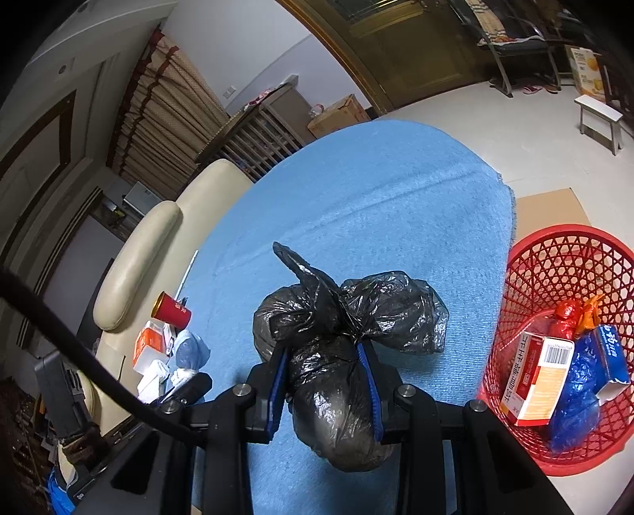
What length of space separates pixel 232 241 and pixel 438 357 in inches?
21.41

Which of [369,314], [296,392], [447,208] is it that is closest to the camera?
[296,392]

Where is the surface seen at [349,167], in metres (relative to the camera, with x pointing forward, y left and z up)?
(0.396, -0.052, 0.196)

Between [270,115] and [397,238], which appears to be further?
[270,115]

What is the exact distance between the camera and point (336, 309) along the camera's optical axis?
0.381ft

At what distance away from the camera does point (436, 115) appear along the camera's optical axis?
4.775 feet

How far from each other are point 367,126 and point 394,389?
0.552 meters

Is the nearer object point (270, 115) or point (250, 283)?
point (250, 283)

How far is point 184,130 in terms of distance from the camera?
7.948 feet

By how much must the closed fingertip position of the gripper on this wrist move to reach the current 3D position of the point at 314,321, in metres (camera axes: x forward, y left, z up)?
(-0.018, 0.004, 0.017)

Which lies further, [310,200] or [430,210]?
[310,200]

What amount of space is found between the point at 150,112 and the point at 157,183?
4.671 feet

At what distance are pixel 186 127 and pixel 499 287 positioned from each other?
3.546 m

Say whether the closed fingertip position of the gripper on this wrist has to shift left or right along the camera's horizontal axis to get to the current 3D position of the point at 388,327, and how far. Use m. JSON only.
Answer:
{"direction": "right", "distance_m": 0.032}

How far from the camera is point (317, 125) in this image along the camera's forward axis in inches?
74.12

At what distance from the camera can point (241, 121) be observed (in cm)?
170.6

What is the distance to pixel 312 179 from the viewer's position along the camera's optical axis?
1.532 ft

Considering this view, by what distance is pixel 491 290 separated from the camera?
14.7cm

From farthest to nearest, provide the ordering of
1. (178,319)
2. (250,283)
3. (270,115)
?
(270,115)
(178,319)
(250,283)

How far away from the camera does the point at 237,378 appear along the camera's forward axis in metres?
0.281

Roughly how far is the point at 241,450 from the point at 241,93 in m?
3.014

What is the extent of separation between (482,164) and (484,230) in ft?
0.359

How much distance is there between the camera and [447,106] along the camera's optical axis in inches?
56.53

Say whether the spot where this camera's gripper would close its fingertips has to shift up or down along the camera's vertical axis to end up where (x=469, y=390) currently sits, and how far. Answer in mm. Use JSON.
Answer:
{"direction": "down", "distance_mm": 37}

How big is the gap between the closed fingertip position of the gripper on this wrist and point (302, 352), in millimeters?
24

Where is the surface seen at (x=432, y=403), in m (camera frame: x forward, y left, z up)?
(0.066, -0.037, -0.041)

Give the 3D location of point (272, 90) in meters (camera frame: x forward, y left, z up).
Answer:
(1.693, 0.438, 1.708)
